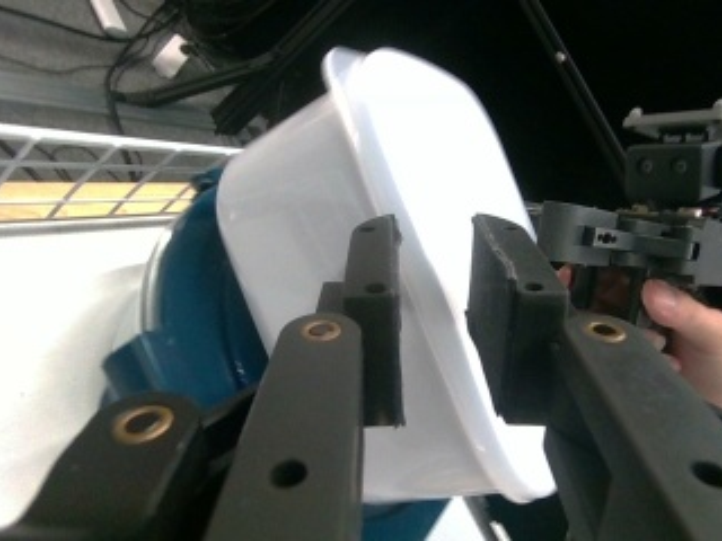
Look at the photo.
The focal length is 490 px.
Tell me the distance from the camera to point (533,341). No need to be exact. Tell me briefly. -> Roughly 3 inches.
Tell me the distance from the camera to point (353,181). No need to be exact. Tell me briefly. -> Roughly 5 inches.
Tell me the distance from the camera to point (276,215). No need to be exact. Tell me briefly. -> Roughly 6 inches.
Tell me the distance from the camera to point (562,109). No need to be exact. Tell me briefly. -> Roughly 43 inches.
